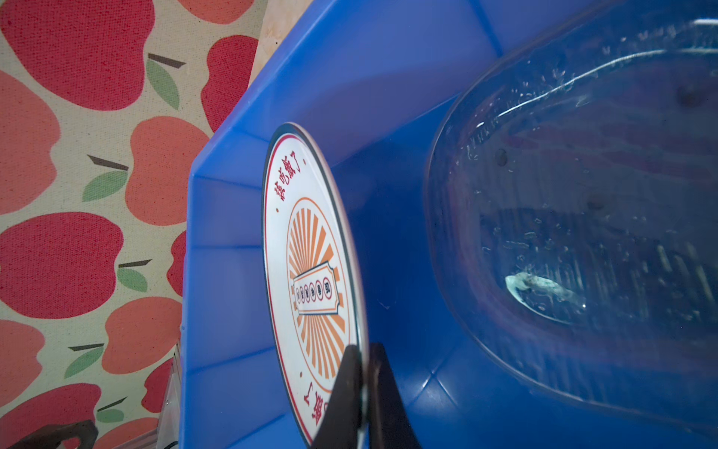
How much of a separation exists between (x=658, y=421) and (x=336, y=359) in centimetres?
13.2

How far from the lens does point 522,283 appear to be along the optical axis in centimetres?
12.1

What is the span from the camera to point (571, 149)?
0.11 meters

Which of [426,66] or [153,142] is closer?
[426,66]

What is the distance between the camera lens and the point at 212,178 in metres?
0.24

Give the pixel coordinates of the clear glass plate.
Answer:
[582,195]

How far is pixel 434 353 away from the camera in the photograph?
15.6 centimetres

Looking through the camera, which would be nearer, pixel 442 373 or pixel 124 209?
pixel 442 373

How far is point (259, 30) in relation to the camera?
0.45 metres

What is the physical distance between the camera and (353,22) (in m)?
0.11

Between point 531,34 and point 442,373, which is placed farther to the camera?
point 442,373

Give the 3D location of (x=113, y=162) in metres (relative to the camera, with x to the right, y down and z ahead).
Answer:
(-0.394, -0.075, 0.395)

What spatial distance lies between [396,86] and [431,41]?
0.101 feet

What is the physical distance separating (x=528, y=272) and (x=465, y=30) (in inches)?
4.31

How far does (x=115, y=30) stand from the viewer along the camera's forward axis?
34.6 centimetres

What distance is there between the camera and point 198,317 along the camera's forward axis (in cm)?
21.5

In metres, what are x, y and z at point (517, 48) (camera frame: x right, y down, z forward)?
(0.076, -0.076, 0.122)

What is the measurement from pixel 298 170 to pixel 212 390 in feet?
0.64
